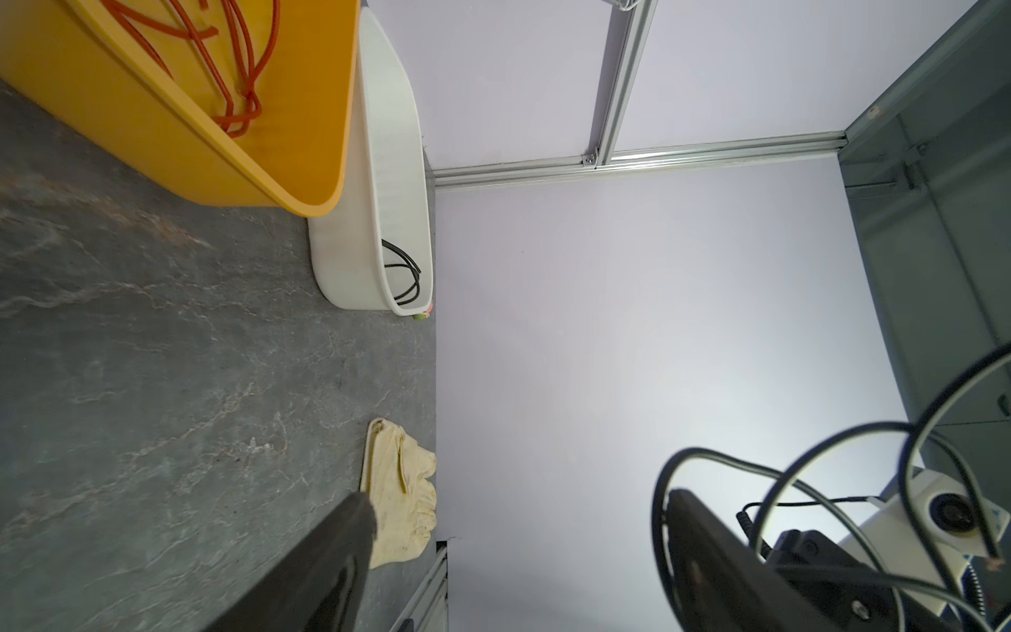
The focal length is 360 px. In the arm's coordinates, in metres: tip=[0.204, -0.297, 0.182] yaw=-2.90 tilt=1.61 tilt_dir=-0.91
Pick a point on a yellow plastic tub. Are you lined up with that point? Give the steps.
Yellow plastic tub: pixel (142, 128)
Spot straight below the gripper: left of the picture
Error right in the picture ≈ -0.125 m (measured parallel to the ground, though from here the point appears right of the landing spot)
Error up in the picture ≈ 0.043 m
Picture right, in the arm's axes = (cos(yaw), sin(yaw)) = (cos(-2.90), sin(-2.90)) = (-0.971, -0.239)
Picture up, in the arm's axes = (-sin(yaw), cos(yaw)) = (0.239, -0.971)
Move = error right × picture right + error up × picture up = -0.125 × (-0.971, -0.239) + 0.043 × (0.239, -0.971) = (0.132, -0.012) m
Goal = tip + move = (0.204, -0.297) + (0.132, -0.012) = (0.336, -0.309) m
Length of the move = √(0.132² + (-0.012)²) = 0.133 m
Lined up (within 0.02 m)? 0.133 ≥ 0.02, so no
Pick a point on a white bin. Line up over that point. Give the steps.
White bin: pixel (391, 167)
Spot straight below the gripper: left of the picture
Error right in the picture ≈ -0.211 m (measured parallel to the ground, though from here the point appears right of the landing spot)
Error up in the picture ≈ 0.342 m
Picture right, in the arm's axes = (cos(yaw), sin(yaw)) = (cos(-2.90), sin(-2.90)) = (-0.971, -0.239)
Picture up, in the arm's axes = (-sin(yaw), cos(yaw)) = (0.239, -0.971)
Move = error right × picture right + error up × picture up = -0.211 × (-0.971, -0.239) + 0.342 × (0.239, -0.971) = (0.287, -0.282) m
Goal = tip + move = (0.204, -0.297) + (0.287, -0.282) = (0.491, -0.579) m
Length of the move = √(0.287² + (-0.282)²) = 0.402 m
Lined up to begin with (within 0.02 m)? 0.402 ≥ 0.02, so no
